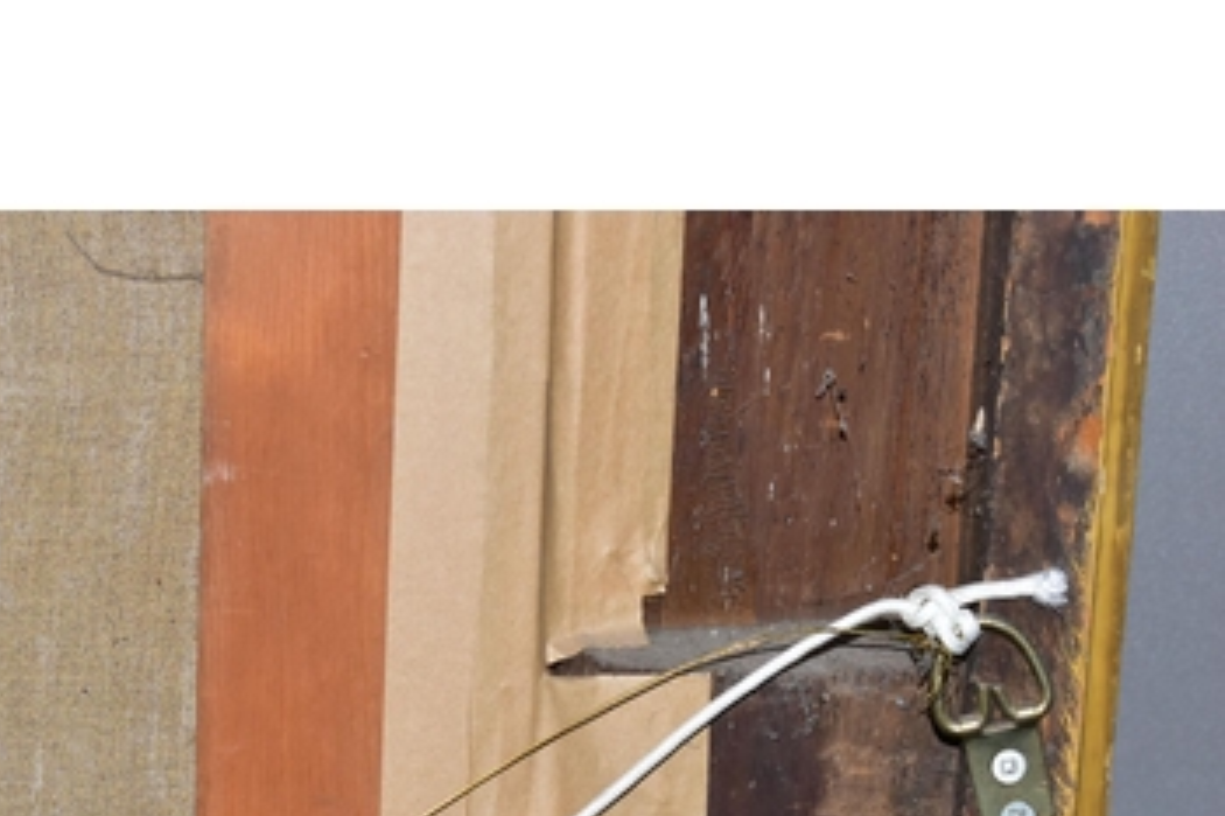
Input: Any idea how wide the brass d-ring @ (992, 691) is (centimeters)? Tell me briefly.
Output: That'd be about 2.6 centimetres.
Input: From where this photo was taken, how far away is the brass d-ring @ (992, 691) (centimeters)? Tell me briefly.
Output: I'd estimate 65.5 centimetres.
